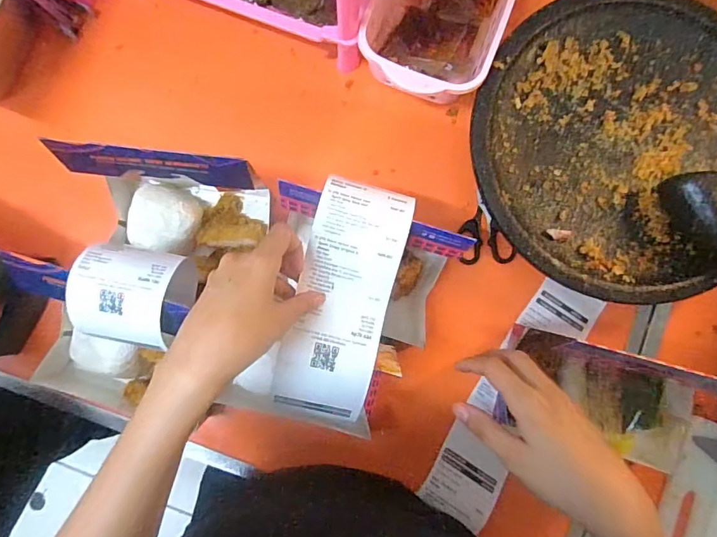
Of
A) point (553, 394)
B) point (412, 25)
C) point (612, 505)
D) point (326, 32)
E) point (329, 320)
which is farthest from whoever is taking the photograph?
point (412, 25)

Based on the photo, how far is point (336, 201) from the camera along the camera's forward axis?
392 millimetres

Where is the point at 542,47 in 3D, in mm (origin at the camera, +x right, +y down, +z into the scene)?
(208, -251, 524)

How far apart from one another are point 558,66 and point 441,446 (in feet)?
1.48

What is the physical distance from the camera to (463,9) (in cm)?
55.3

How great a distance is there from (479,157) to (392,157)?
0.11 m

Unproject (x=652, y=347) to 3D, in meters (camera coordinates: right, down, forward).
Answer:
(0.343, 0.092, 0.551)

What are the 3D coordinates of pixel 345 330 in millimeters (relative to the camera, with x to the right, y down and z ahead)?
(-11, 51, 391)

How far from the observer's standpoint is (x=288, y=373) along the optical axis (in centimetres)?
38.7

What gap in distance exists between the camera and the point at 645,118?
537 millimetres

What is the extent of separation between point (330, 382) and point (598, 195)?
372mm

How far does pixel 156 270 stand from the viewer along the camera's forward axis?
15.62 inches

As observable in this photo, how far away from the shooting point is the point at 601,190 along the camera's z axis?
0.53m

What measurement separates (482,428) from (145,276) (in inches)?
11.53

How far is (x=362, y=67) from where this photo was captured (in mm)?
558

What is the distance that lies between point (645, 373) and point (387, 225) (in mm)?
328

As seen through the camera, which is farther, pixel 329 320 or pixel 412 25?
pixel 412 25

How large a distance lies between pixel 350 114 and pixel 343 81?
0.04 metres

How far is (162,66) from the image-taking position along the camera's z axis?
579 millimetres

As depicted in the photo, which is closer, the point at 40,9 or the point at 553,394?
the point at 553,394

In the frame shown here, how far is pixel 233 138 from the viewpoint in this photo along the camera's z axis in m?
0.59

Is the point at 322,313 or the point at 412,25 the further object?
the point at 412,25

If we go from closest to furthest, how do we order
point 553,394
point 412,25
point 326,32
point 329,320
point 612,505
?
point 612,505 < point 553,394 < point 329,320 < point 326,32 < point 412,25
